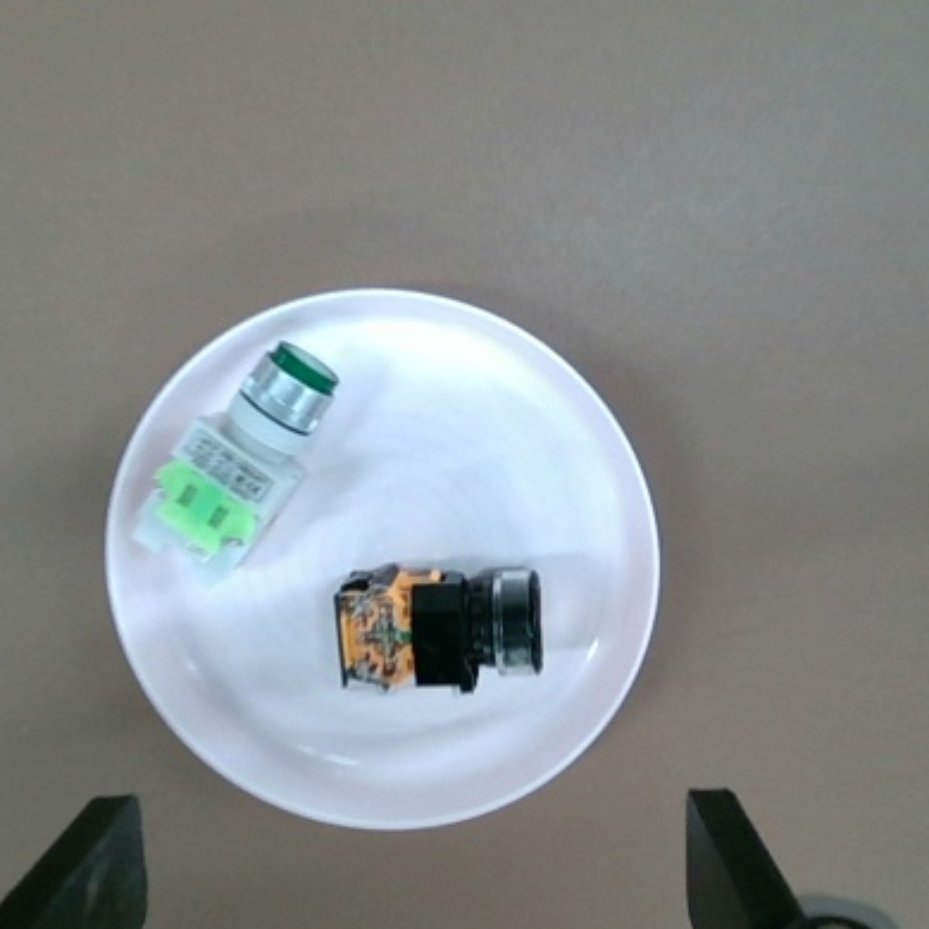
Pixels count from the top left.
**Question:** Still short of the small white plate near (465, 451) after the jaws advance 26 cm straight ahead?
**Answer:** No.

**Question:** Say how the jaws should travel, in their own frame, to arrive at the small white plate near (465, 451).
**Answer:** 0.9 cm to the right, 4.9 cm up, 16.0 cm forward.

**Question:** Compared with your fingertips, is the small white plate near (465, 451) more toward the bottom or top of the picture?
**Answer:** Top.

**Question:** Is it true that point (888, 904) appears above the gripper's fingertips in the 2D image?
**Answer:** No.

